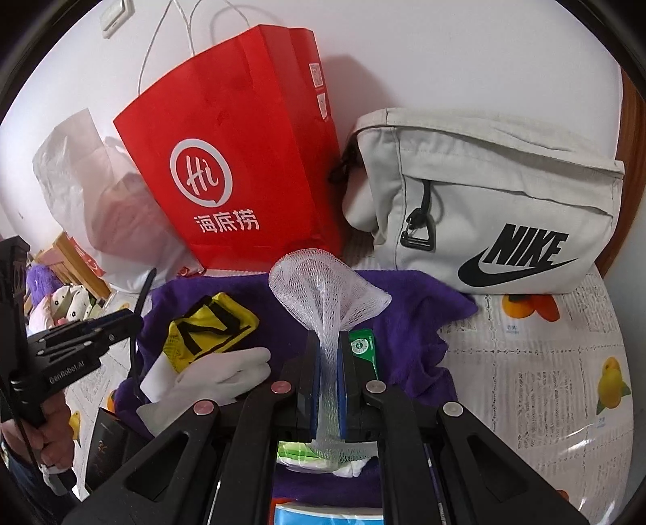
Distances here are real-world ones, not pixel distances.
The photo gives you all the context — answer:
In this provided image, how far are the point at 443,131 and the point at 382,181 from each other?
0.243 ft

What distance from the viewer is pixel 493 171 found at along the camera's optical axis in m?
0.157

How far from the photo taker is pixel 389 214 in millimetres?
230

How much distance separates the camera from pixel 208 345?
8.56 inches

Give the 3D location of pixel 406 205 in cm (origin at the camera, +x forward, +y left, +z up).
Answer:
(21.2, -7.1, 6.3)

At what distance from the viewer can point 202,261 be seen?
352mm

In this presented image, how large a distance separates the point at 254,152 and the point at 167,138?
0.107 m

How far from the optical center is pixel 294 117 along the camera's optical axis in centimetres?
17.4

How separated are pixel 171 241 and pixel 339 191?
0.266 metres

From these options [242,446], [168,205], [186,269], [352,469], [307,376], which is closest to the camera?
[242,446]

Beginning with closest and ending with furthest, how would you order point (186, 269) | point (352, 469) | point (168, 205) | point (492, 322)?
point (352, 469) → point (492, 322) → point (168, 205) → point (186, 269)

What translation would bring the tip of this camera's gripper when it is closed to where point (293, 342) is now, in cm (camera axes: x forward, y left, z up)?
(11.5, 3.6, -3.2)

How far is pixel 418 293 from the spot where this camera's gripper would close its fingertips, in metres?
0.120

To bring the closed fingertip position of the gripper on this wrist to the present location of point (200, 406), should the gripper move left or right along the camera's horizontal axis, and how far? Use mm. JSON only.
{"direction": "left", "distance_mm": 43}

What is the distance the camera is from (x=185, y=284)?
0.964ft

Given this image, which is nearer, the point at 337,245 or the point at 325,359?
the point at 325,359

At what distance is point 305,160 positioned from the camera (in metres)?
0.201

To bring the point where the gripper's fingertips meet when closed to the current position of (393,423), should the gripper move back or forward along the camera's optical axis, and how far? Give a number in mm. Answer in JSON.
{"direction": "back", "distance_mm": 69}

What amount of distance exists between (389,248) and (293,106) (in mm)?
160

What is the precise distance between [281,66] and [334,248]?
0.199 metres

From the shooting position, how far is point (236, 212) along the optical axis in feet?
0.814

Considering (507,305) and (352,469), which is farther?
(507,305)

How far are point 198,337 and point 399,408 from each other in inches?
8.63

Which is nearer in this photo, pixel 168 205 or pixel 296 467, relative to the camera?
pixel 296 467

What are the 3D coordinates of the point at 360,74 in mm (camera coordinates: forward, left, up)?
(219, -37, 234)

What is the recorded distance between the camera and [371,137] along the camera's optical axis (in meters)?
0.188

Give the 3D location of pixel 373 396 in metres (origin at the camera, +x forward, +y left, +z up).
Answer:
(0.073, -0.015, -0.040)
